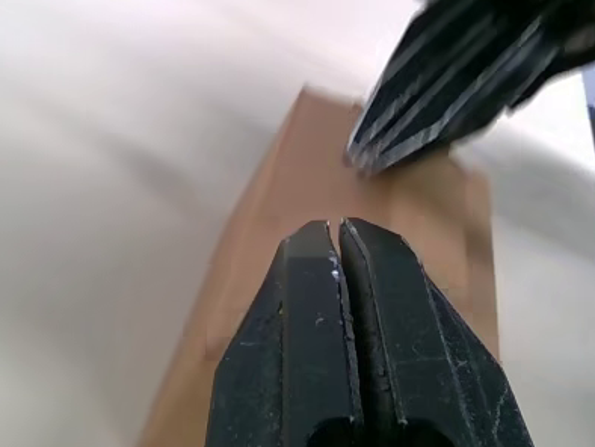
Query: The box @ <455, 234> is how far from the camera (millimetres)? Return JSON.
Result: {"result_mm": 150}
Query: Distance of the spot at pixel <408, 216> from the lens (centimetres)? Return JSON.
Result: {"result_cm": 14.6}
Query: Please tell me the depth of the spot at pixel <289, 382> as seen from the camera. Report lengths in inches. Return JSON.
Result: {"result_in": 2.4}
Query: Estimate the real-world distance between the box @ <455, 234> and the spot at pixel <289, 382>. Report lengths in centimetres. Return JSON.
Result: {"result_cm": 10.0}
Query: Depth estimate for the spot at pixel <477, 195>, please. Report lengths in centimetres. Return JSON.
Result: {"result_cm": 16.6}
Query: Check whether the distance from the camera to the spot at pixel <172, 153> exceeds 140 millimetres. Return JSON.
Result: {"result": true}
